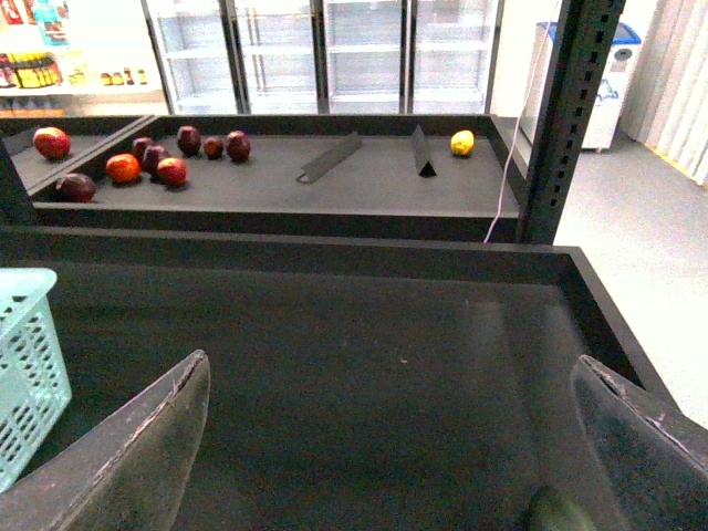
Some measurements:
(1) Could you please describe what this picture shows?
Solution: It shows a store-like setting with a mostly empty black display bin in front, a few red, dark red and yellow fruit-like items on a black display behind it, and empty glass-fronted cabinets in the background.
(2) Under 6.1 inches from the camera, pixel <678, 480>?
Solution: yep
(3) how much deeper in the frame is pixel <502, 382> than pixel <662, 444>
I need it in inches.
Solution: 21.0 inches
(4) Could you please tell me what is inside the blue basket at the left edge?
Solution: The basket is actually pale mint or white, not blue.
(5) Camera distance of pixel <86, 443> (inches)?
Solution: 2.7 inches
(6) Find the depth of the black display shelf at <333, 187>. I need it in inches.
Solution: 45.5 inches
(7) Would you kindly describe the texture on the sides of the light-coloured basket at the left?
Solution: Its sides have a grid of small holes.
